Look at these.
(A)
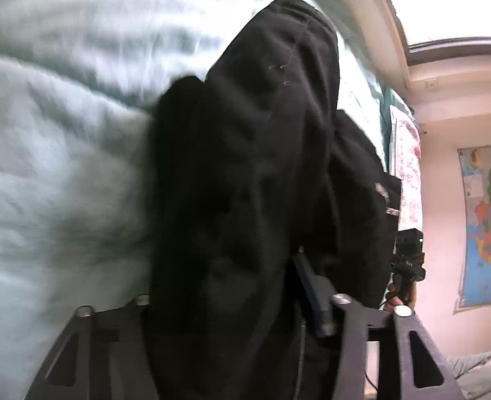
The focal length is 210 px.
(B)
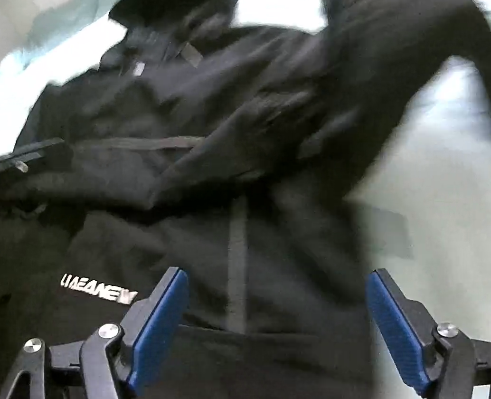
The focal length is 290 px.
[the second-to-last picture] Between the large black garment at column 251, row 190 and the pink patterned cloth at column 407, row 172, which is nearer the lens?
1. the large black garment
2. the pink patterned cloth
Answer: 1
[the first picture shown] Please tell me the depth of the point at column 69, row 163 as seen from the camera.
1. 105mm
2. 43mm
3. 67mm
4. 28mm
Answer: 3
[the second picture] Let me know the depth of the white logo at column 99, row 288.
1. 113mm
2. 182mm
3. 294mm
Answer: 2
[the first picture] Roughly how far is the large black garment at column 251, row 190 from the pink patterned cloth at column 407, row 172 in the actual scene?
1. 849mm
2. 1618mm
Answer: 1
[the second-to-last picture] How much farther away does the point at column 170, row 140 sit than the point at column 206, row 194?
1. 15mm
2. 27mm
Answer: 2
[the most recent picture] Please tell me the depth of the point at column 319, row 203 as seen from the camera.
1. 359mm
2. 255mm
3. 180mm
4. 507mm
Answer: 3
